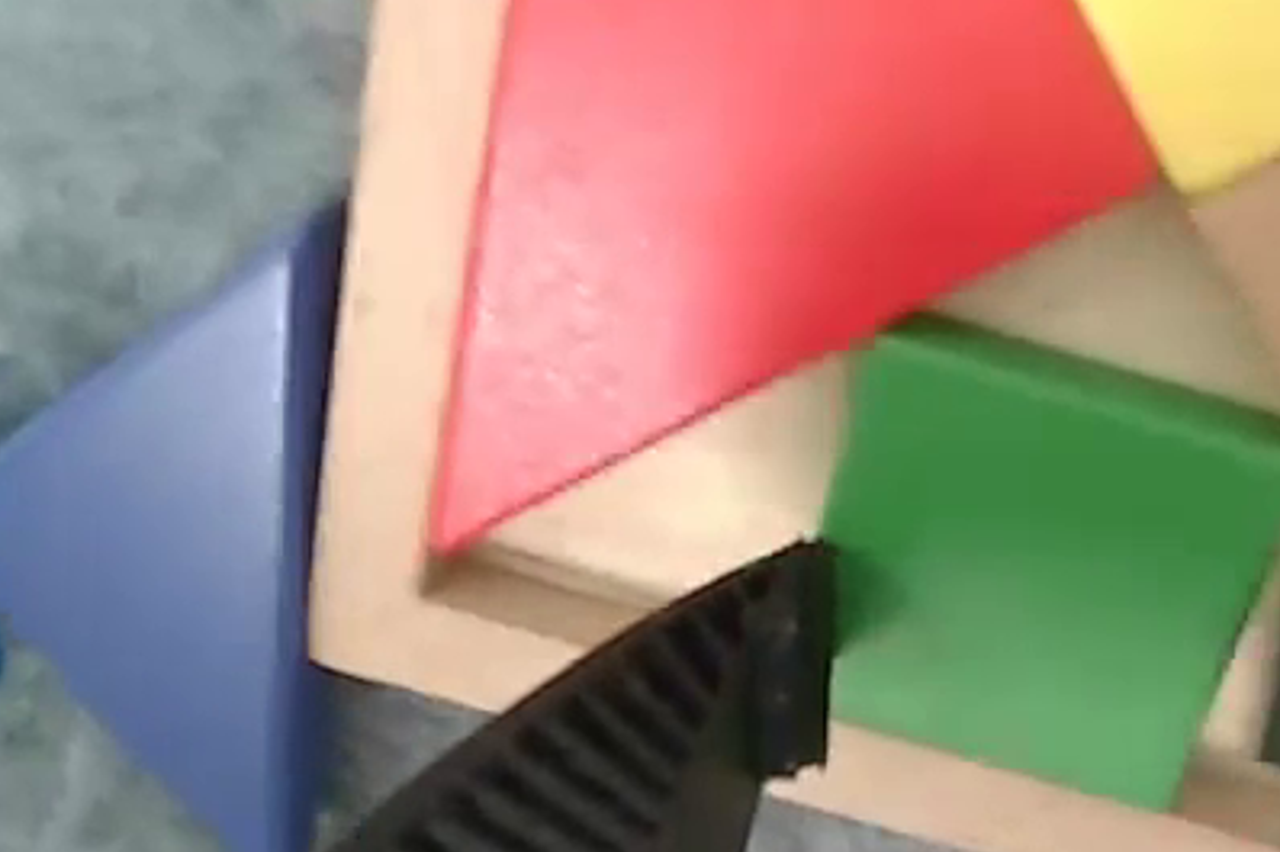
Which way, left or right, should the green square seen at 1056,525 be pushed, as seen from the camera, to bring it to the middle of the picture?
Answer:
left
Rotate this image 180 degrees: would the red triangle seen at 805,85 then appear higher than the green square seen at 1056,525?
Answer:
no
With a horizontal ruler's zero at the left edge of the photo, which has the smaller reading, the green square seen at 1056,525 or the dark blue triangle seen at 136,528?
Answer:
the dark blue triangle
Which side of the red triangle seen at 805,85, right or left from the camera's view, can a gripper come in from sideways with no risk of bumping the dark blue triangle seen at 136,528?
Answer:
right
